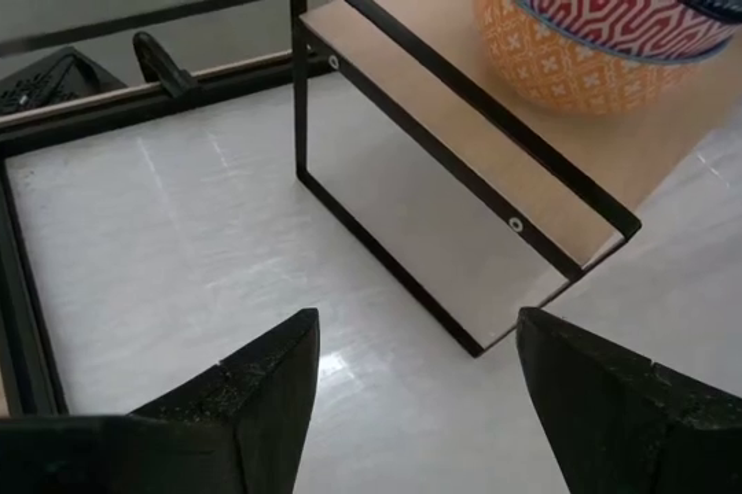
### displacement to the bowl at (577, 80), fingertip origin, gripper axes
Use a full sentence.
Your fingertips get to the bowl at (577, 80) if you move the hand 8.6 cm to the right, 6.0 cm up and 13.4 cm forward.

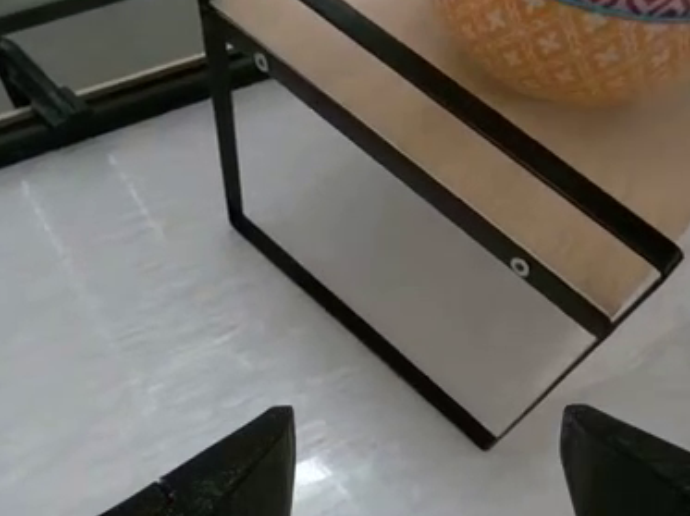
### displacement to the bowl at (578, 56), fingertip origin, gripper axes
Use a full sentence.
Your fingertips get to the bowl at (578, 56) if you move the hand 6.1 cm to the right, 7.4 cm up and 13.4 cm forward.

